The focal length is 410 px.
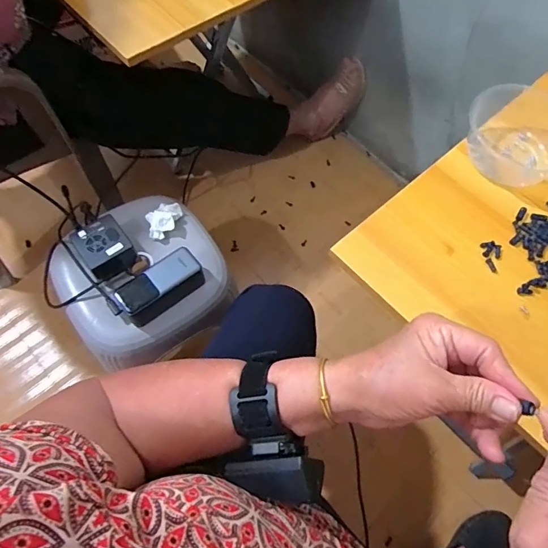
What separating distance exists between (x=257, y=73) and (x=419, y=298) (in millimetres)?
1204

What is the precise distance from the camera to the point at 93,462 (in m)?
0.239

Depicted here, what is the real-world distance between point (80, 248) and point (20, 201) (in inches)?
20.33

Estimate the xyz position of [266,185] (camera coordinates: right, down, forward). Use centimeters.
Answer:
(-2.1, -23.7, 111.5)

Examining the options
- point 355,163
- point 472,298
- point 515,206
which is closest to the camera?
point 472,298

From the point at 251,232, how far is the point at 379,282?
60.7 centimetres

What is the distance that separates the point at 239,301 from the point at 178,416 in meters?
0.296

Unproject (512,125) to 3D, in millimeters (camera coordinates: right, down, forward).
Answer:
(319, -199, 555)

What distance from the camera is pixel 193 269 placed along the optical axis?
0.621m

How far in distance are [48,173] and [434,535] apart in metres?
1.150

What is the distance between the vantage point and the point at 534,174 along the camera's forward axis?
53.0 cm

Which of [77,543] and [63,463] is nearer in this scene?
[77,543]

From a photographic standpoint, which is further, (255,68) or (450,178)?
(255,68)

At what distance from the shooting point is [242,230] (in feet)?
3.405

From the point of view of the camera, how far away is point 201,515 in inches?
8.94

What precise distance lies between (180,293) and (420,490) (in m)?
0.583

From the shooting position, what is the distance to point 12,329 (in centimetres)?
86.6

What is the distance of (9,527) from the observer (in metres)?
0.164

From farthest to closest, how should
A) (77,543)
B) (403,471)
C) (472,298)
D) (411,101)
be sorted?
1. (411,101)
2. (403,471)
3. (472,298)
4. (77,543)

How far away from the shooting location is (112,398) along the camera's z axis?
0.301 meters

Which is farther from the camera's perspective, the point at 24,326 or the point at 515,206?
the point at 24,326

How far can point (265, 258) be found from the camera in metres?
1.021

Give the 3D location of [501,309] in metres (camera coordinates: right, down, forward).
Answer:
(0.248, 0.039, 0.453)
